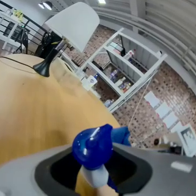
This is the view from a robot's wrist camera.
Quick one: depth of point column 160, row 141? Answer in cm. 15.3
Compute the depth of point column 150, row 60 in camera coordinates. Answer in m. 1.276
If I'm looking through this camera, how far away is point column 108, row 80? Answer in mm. 1257
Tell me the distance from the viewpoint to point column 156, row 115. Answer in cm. 143.5
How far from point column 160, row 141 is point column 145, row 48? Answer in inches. 56.4
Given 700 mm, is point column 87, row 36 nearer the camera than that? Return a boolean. True
